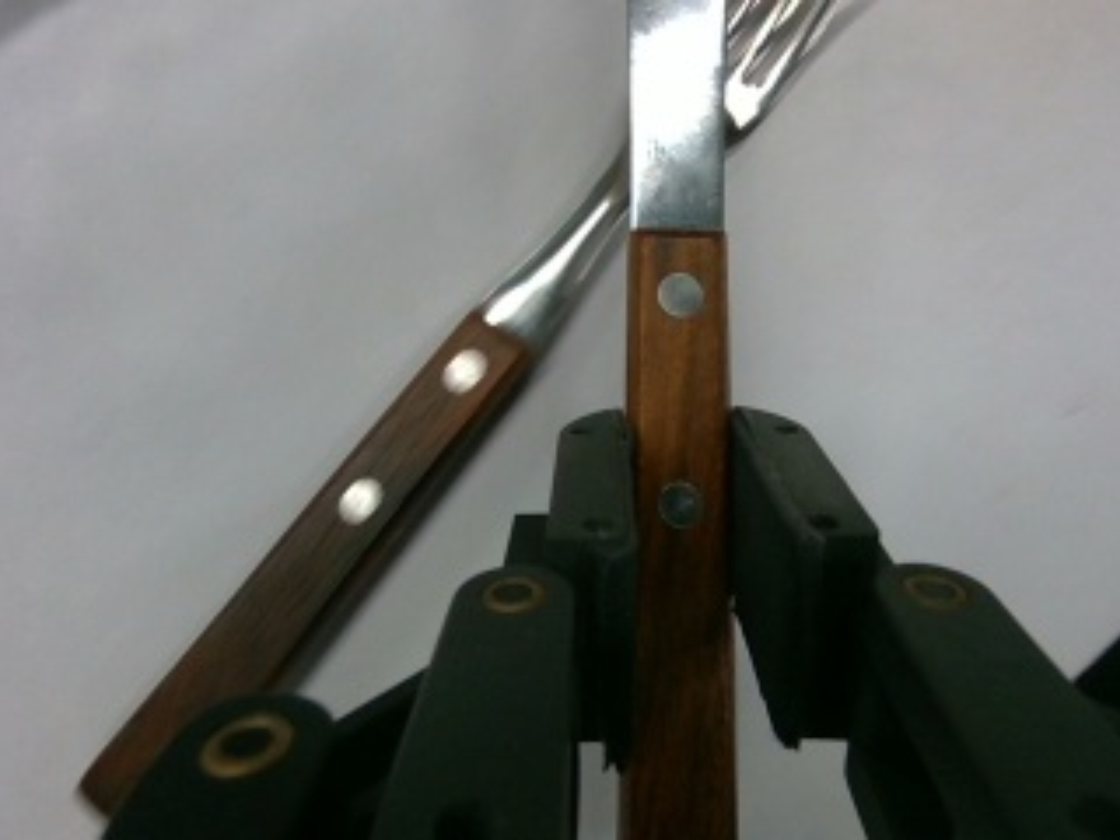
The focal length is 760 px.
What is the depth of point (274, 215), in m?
0.136
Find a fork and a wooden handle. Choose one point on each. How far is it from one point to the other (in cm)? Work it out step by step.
Fork: at (257, 645), depth: about 12.0 cm
Wooden handle: at (320, 568), depth: about 12.2 cm
Difference across the image: about 1.5 cm
Depth difference = 12.2 - 12.0 = 0.2 cm
Distance = sqrt(difference across the image^2 + depth difference^2) = sqrt(1.5^2 + 0.2^2) = 1.5 cm
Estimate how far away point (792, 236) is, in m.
0.142
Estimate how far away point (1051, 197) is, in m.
0.146
